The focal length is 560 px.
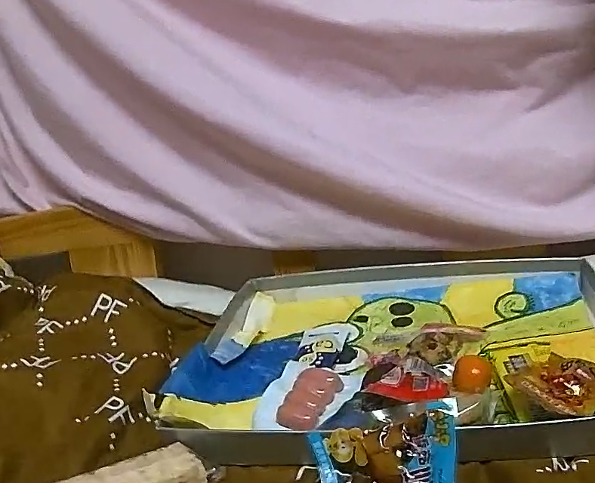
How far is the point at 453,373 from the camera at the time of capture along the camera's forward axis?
391 millimetres

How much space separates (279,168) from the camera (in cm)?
58.1

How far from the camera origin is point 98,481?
1.037 ft

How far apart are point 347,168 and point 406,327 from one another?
0.170 m

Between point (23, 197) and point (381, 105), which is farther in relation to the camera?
point (23, 197)

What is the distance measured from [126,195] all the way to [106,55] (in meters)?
0.166

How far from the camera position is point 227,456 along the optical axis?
1.219 feet

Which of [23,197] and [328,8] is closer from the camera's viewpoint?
[328,8]

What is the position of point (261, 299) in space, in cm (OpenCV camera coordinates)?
(-3.8, 6.1, 59.1)

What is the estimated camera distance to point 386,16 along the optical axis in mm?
571

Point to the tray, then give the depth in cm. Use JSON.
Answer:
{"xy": [470, 447], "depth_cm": 32.6}

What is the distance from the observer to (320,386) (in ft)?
1.361

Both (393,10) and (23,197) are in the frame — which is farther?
(23,197)

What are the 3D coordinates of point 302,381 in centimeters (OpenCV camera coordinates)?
(0.4, 10.6, 42.0)

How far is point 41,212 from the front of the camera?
674mm

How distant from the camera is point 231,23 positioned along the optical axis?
1.980 feet

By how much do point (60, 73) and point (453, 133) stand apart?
0.460 metres

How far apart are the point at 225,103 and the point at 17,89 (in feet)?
1.017
